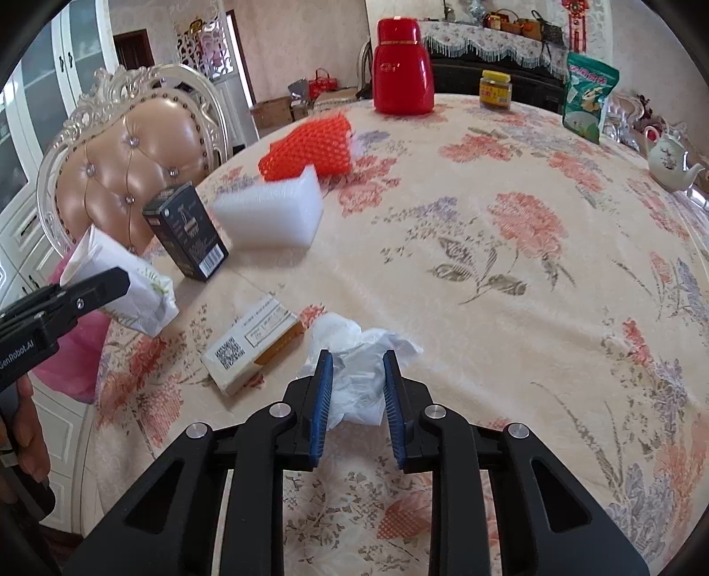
Q: I need to know which of the spot at pixel [452, 149] and the spot at pixel [305, 340] is farther from the camera.
A: The spot at pixel [452, 149].
Q: I need to know which of the spot at pixel [569, 173] and the spot at pixel [519, 225] is farther from the camera.
A: The spot at pixel [569, 173].
Q: I need to know which of the spot at pixel [411, 149] and the spot at pixel [405, 456] is farther from the camera.
A: The spot at pixel [411, 149].
